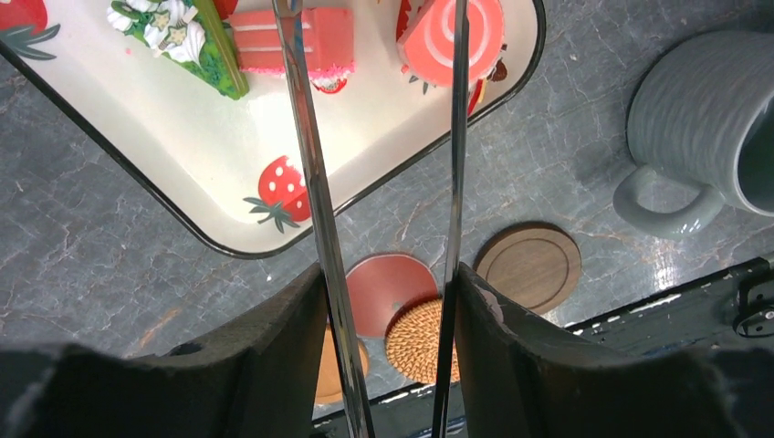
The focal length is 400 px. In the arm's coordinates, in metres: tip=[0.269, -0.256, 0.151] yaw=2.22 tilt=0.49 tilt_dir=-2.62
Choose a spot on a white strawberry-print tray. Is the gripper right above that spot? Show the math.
White strawberry-print tray: pixel (208, 145)
Where the gripper would land: (376, 172)
Error right in the picture ~ -0.111 m
Error up in the picture ~ 0.021 m
Picture right, in the arm's axes = (cos(yaw), sin(yaw)) = (cos(2.22), sin(2.22)) = (-0.605, 0.797)
Picture up, in the arm's axes = (-sin(yaw), cos(yaw)) = (-0.797, -0.605)
Move = error right * picture right + error up * picture up = -0.111 * (-0.605, 0.797) + 0.021 * (-0.797, -0.605) = (0.050, -0.101) m
Target = tip + move = (0.269, -0.256) + (0.050, -0.101) = (0.319, -0.357) m
Distance to move = sqrt(0.050**2 + (-0.101)**2) = 0.113 m
Lined up (within 0.02 m)? 0.113 >= 0.02, so no
